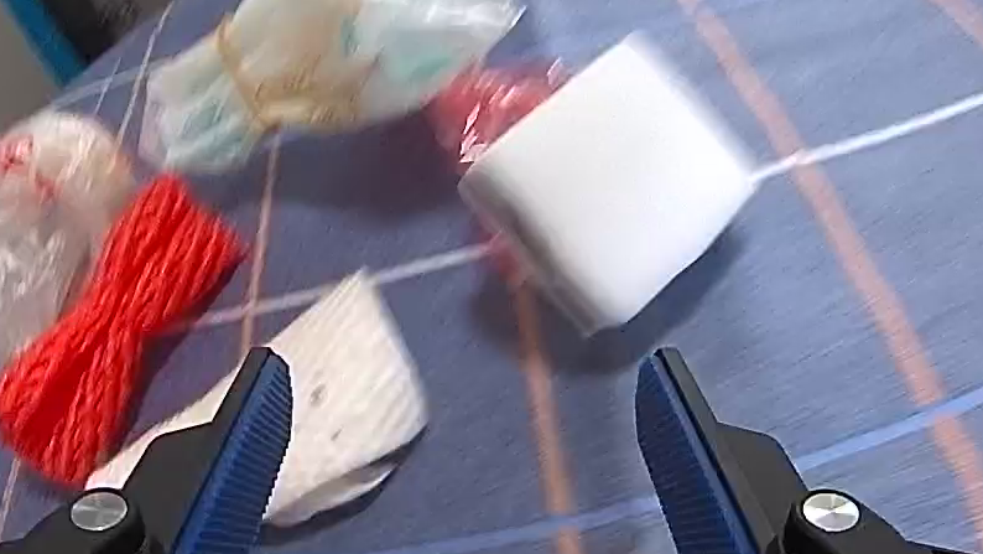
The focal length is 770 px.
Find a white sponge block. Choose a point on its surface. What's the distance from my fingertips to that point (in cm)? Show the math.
Where the fingertips would meet: at (466, 386), depth ≈ 12.9 cm
White sponge block: at (614, 185), depth ≈ 18.0 cm
Ahead = object depth - fingertip depth = 18.0 - 12.9 = 5.1 cm
Right of the fingertips ≈ 3.6 cm
Down from the fingertips ≈ -3.4 cm
Total distance = √(ahead² + right² + down²) = √(5.1² + 3.6² + (-3.4)²) = 7.1 cm
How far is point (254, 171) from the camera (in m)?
0.305
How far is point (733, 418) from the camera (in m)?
0.165
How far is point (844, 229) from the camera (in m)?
0.191
